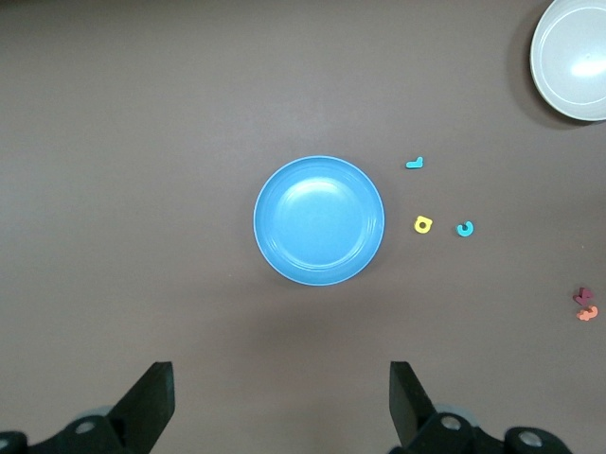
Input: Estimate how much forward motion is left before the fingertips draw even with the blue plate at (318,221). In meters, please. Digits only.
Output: 0.413
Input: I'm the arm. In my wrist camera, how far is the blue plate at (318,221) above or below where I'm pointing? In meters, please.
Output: 0.041 up
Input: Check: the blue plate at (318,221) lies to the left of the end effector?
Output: nope
